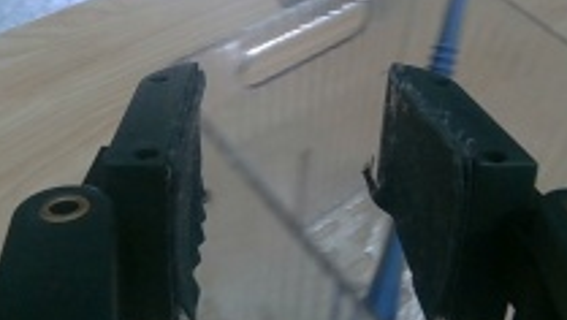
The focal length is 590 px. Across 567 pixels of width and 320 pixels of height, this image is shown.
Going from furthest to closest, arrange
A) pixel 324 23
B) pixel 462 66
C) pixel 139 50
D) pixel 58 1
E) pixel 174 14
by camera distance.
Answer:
pixel 58 1 → pixel 174 14 → pixel 139 50 → pixel 462 66 → pixel 324 23

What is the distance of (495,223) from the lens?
7.9 cm

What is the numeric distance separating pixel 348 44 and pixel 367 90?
3.0 cm

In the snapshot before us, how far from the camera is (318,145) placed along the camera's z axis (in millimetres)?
227

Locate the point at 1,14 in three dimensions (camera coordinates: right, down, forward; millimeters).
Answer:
(-654, -335, 1291)

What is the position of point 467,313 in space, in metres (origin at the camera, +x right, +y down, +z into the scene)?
(0.025, 0.021, 0.086)

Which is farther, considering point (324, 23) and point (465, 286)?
point (324, 23)

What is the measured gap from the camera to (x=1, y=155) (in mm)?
277

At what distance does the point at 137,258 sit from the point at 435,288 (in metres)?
0.042

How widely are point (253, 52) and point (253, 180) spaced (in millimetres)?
51

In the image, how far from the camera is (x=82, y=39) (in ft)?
1.112

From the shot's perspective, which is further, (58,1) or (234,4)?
(58,1)

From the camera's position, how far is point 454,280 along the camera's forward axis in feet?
0.274

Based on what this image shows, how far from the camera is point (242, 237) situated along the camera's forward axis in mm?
164

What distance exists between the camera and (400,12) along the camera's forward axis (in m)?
0.215

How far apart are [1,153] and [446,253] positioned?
9.96 inches

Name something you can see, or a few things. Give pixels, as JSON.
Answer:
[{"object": "toothbrush", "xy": [457, 1]}]

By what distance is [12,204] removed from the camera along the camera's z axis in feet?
0.854
